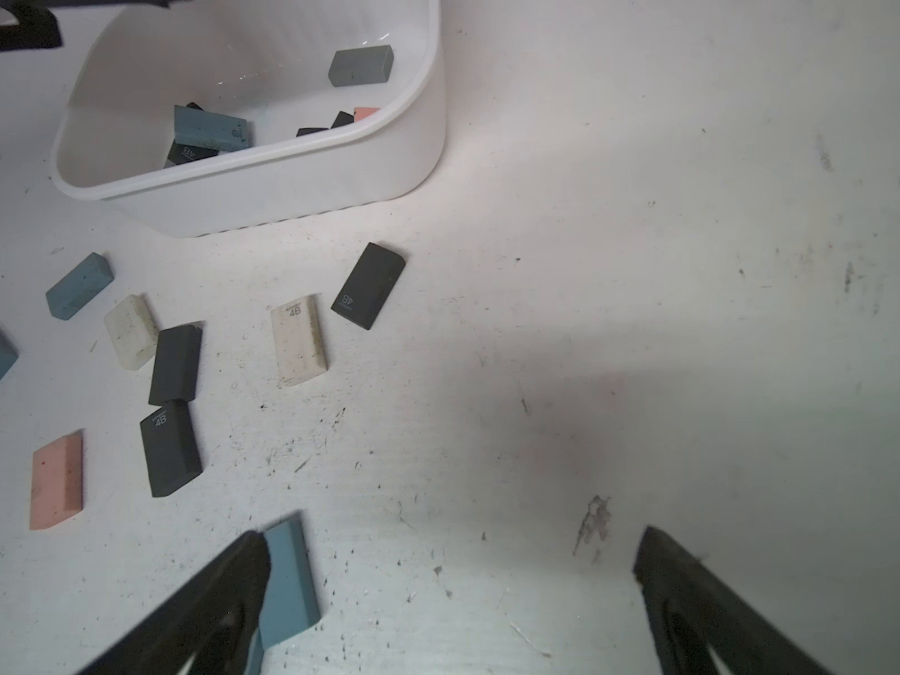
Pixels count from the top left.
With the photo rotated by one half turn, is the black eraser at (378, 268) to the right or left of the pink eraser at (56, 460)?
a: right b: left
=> b
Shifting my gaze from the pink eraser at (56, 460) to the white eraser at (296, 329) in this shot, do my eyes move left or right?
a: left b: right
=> b
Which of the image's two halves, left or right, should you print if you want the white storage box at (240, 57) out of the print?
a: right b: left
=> a
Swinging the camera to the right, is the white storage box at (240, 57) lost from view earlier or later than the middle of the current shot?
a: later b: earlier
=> b
